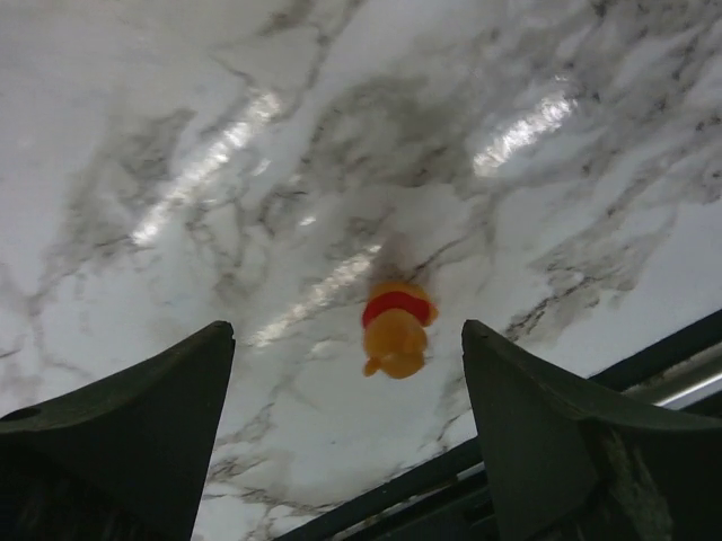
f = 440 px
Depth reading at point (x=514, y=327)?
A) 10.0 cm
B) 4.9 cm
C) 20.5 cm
C
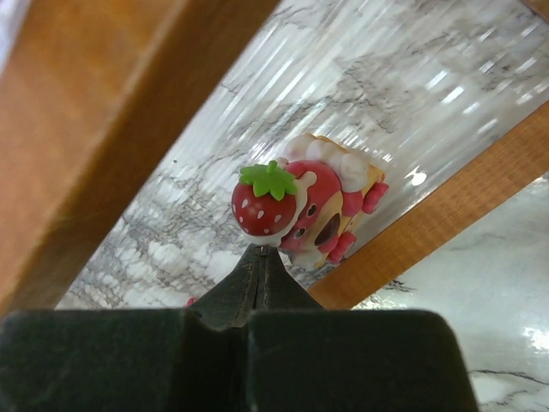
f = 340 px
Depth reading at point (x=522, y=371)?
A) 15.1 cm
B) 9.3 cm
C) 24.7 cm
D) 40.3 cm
A
